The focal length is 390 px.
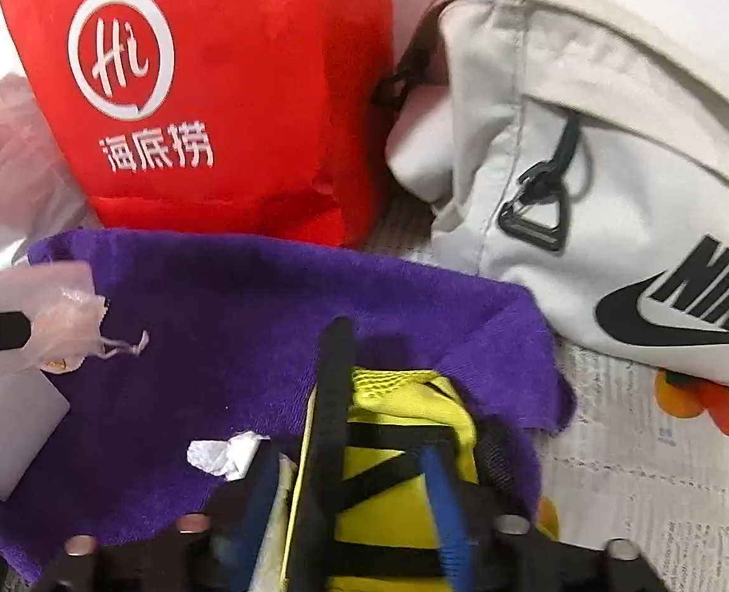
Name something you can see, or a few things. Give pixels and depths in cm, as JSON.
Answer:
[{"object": "white Nike pouch", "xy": [628, 189], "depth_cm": 13.3}, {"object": "purple towel", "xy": [232, 327], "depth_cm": 21.0}, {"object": "yellow-and-black glove", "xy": [401, 459], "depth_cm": 13.5}]

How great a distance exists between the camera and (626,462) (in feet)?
0.501

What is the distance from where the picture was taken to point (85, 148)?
8.04 inches

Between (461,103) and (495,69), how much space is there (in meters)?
0.025

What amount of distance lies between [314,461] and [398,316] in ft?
0.303

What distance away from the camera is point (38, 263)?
0.223m

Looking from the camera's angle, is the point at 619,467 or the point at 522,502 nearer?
the point at 522,502

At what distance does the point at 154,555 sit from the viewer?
0.056 metres

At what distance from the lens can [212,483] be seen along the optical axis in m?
0.151

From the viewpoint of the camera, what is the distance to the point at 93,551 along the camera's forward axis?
0.053 meters

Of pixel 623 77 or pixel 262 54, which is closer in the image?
pixel 623 77

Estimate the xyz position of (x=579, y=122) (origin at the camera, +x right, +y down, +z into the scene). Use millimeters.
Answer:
(89, -76, 133)

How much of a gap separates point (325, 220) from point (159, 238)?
10.8cm

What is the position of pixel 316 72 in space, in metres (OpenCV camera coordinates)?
(-0.020, -0.099, 0.148)

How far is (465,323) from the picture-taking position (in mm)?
182

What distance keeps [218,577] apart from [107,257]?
245 mm

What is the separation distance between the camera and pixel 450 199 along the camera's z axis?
0.682 feet
